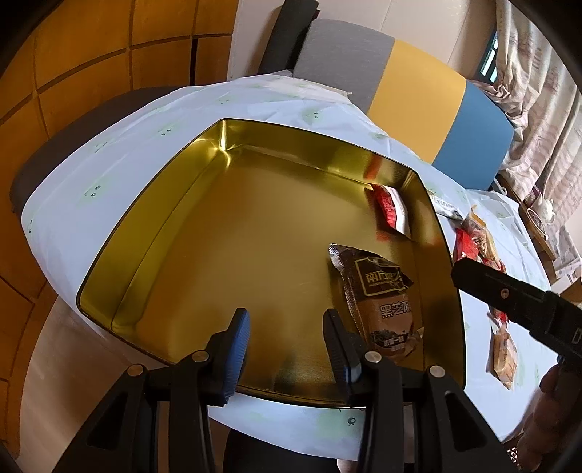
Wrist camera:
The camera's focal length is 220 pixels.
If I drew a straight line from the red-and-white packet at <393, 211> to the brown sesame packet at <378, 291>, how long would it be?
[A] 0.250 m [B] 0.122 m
[B]
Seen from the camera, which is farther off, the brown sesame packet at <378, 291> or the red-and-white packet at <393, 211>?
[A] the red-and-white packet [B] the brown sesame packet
[A]
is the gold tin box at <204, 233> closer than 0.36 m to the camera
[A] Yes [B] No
[A]
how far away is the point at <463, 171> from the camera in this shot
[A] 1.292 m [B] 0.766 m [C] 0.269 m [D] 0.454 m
[B]
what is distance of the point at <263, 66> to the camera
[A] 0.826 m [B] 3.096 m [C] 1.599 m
[A]
